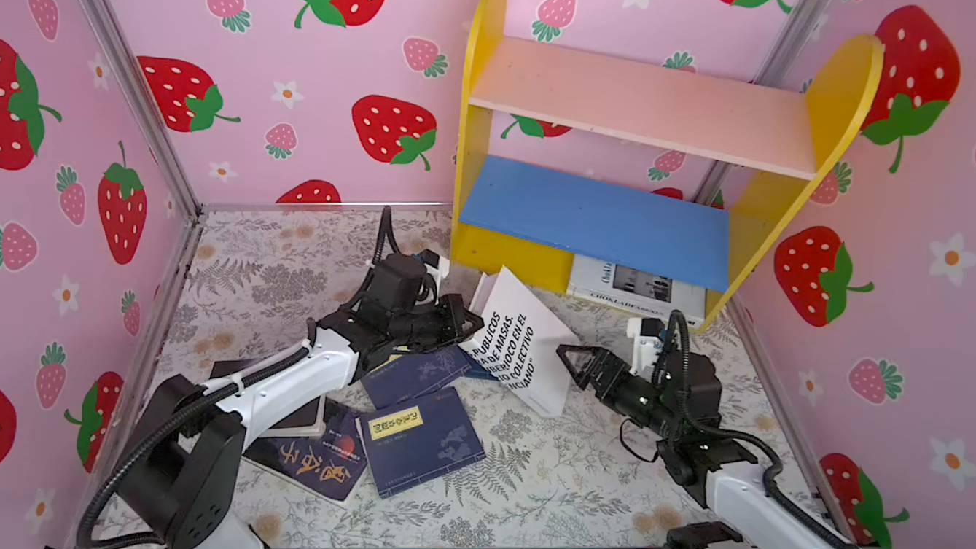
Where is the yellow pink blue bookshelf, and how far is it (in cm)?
(523, 218), 103.8 cm
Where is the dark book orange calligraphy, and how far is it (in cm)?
(336, 461), 85.7 cm
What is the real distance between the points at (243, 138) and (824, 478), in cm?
125.1
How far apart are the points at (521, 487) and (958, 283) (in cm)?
63.8
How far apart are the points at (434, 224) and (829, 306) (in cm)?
74.4
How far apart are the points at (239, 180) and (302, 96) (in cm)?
27.8
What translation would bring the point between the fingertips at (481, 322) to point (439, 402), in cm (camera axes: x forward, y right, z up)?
9.2, -6.1, -14.9
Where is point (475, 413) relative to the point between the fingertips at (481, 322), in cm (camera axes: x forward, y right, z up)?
9.2, 0.1, -16.8
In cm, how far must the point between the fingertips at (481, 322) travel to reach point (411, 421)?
21.3
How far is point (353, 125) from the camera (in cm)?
111.7
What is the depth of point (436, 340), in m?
0.753
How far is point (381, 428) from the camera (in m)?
0.867
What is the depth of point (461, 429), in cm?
89.8
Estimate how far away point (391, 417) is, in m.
0.882
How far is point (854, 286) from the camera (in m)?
0.824
